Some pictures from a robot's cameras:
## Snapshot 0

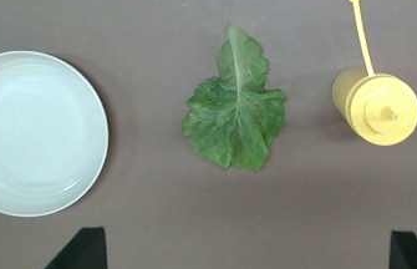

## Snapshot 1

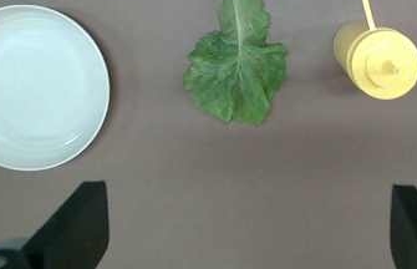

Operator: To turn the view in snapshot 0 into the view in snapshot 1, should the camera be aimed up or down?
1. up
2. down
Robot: 2
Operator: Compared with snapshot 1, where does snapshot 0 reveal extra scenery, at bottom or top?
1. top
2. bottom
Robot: 1
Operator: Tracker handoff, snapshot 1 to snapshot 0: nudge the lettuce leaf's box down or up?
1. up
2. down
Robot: 2
